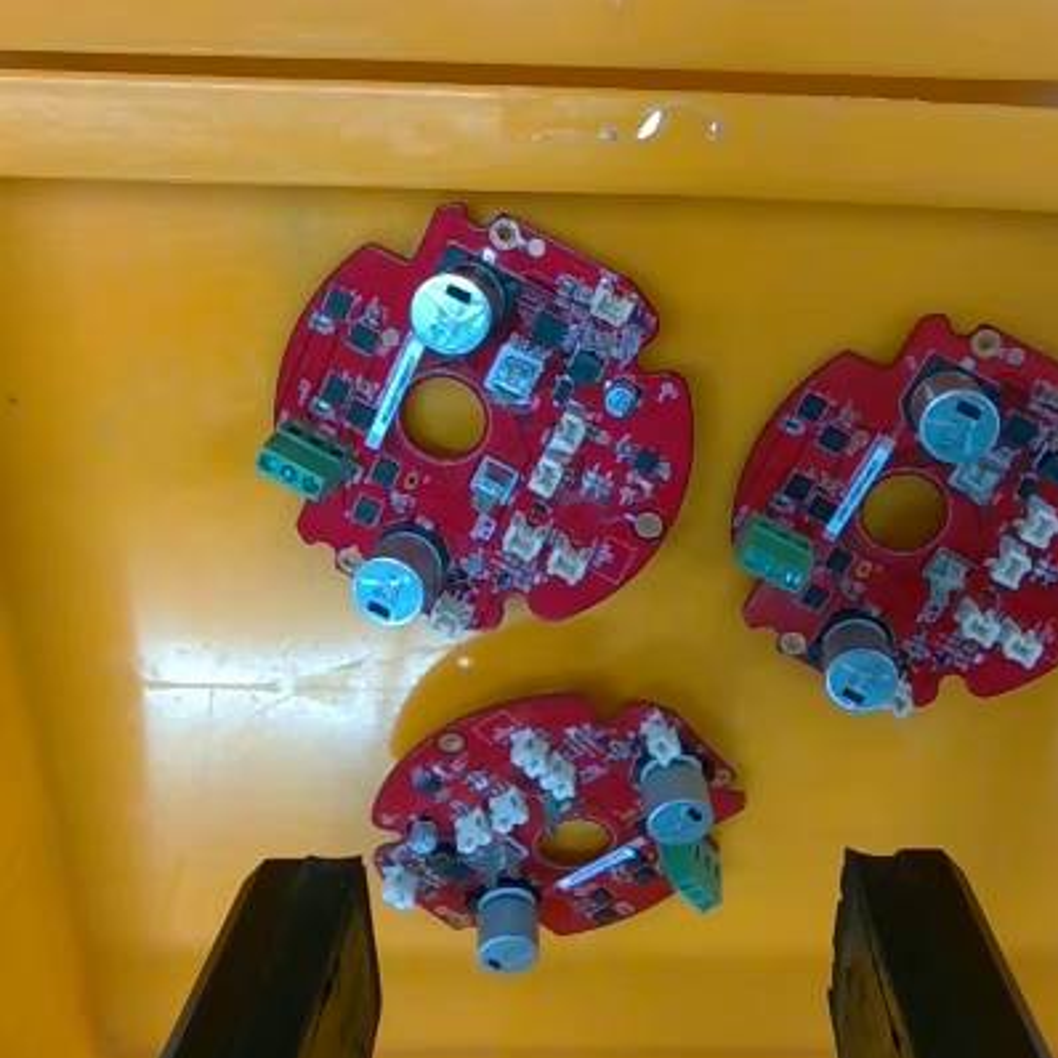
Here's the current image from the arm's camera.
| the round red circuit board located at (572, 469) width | 0.090 metres |
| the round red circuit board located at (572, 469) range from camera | 0.226 metres |
